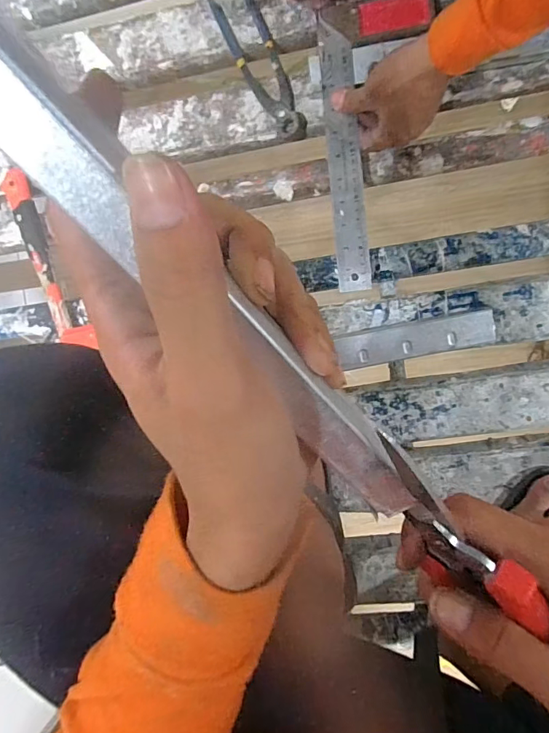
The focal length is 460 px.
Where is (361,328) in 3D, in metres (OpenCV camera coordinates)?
(0.105, -0.046, 0.546)

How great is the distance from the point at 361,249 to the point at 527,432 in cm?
29.1

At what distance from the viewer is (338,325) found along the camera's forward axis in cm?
54.9

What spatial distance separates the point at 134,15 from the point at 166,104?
0.112m

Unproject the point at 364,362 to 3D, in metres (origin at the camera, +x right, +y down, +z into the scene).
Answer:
(0.103, -0.005, 0.514)

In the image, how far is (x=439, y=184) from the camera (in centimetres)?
188.2

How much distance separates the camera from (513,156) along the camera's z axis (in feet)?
1.590

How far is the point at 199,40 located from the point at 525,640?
63.1cm

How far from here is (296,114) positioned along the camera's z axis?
0.502 metres

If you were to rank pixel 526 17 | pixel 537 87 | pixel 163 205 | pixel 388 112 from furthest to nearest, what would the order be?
pixel 537 87
pixel 388 112
pixel 526 17
pixel 163 205

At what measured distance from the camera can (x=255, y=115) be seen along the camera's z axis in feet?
1.720

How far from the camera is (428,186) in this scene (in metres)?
1.893

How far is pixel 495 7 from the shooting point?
0.332m

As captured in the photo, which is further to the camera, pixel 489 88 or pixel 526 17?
pixel 489 88

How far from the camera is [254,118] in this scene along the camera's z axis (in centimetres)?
52.5

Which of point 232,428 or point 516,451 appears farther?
point 516,451

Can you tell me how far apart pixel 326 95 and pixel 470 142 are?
0.548 ft

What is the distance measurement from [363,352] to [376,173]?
0.209m

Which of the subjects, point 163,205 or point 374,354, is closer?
point 163,205

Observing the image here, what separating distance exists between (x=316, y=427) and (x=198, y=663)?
0.111 metres

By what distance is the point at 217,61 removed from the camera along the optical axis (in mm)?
544

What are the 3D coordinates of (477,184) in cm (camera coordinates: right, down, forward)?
(88.0, -78.9, 189.3)

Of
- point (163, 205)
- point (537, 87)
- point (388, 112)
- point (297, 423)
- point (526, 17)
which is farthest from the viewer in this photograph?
point (537, 87)
